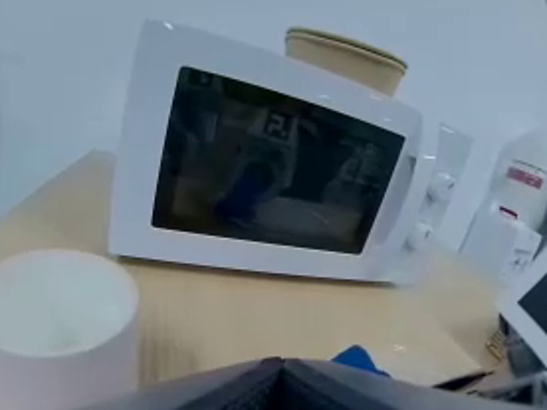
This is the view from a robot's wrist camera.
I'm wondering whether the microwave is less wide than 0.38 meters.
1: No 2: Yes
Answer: 2
